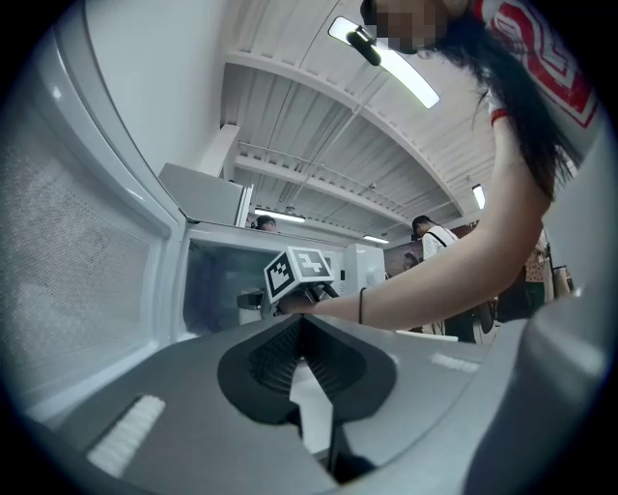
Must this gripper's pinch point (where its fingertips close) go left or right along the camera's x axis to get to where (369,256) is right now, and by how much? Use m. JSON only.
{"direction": "right", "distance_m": 0.124}

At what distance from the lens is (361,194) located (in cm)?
283.9

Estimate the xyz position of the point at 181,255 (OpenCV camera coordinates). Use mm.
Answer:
(-194, 14, 182)

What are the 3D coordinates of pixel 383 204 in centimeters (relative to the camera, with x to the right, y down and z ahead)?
(176.2, -97.7, 308.3)

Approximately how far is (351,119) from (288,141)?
0.939 metres

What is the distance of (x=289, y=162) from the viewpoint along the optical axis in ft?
7.087

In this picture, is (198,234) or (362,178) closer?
(198,234)

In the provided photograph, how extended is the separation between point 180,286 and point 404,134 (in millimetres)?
2518

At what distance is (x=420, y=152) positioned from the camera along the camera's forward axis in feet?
5.283

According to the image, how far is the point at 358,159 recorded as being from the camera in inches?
78.81

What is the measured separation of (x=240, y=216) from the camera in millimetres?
706

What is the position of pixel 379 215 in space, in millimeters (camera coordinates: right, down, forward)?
(1879, -832, 3575)

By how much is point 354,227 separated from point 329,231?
0.773m

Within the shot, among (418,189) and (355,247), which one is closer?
(355,247)

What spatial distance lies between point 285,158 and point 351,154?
100.9cm

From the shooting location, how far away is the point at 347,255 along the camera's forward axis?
0.998 ft

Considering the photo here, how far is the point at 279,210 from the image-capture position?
3.570 metres

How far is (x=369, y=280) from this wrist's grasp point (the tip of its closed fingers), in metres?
0.204

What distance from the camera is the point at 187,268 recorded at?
205 mm

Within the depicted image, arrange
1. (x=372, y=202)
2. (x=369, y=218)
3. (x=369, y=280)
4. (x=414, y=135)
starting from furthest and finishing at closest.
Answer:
(x=369, y=218), (x=372, y=202), (x=414, y=135), (x=369, y=280)

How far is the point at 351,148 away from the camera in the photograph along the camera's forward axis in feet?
6.021

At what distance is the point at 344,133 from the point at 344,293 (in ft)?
6.971

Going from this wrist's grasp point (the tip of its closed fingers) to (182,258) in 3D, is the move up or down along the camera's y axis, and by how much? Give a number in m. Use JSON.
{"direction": "up", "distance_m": 0.035}

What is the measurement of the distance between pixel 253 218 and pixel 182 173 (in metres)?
3.272

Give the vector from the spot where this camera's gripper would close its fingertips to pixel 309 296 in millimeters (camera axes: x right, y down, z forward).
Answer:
(-5, 28, 122)

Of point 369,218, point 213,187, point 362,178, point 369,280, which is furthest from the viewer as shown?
point 369,218

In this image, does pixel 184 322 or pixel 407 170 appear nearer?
pixel 184 322
